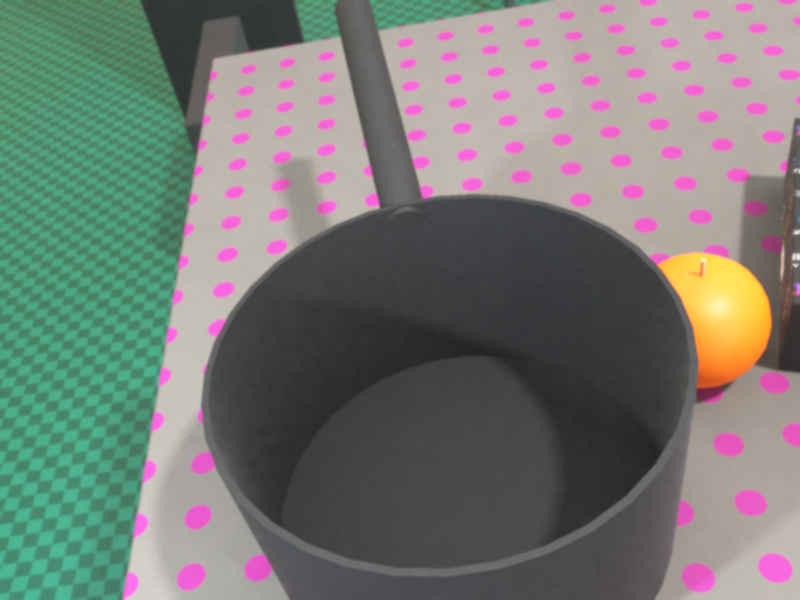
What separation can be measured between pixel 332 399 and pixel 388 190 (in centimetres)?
12.0

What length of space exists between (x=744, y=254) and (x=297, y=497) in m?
0.295

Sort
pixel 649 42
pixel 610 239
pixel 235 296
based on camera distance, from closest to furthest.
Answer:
pixel 610 239, pixel 235 296, pixel 649 42

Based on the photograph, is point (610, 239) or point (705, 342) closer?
point (610, 239)

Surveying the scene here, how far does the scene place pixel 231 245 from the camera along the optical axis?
631 millimetres

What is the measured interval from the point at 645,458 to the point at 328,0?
234.6cm

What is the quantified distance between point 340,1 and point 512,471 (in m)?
0.287

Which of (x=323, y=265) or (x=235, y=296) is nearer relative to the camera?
(x=323, y=265)

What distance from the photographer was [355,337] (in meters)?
0.491

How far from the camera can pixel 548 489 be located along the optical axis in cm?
45.5

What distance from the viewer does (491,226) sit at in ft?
1.492

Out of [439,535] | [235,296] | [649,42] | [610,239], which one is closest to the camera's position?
[610,239]

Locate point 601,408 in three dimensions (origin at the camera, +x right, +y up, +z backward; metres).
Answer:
(0.104, -0.056, -0.484)

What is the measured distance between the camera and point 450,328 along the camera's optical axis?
1.667 feet

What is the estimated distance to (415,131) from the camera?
2.267 feet

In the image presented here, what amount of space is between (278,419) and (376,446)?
57 millimetres

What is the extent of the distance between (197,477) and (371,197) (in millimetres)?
237

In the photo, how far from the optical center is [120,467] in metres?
1.547

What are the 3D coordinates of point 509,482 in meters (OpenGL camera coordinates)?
(0.054, -0.090, -0.461)

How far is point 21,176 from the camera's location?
7.254 feet

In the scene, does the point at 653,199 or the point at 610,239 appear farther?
the point at 653,199

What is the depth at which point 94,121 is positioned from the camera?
233.6cm

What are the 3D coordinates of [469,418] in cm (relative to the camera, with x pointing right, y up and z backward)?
(3.7, -6.2, -49.3)
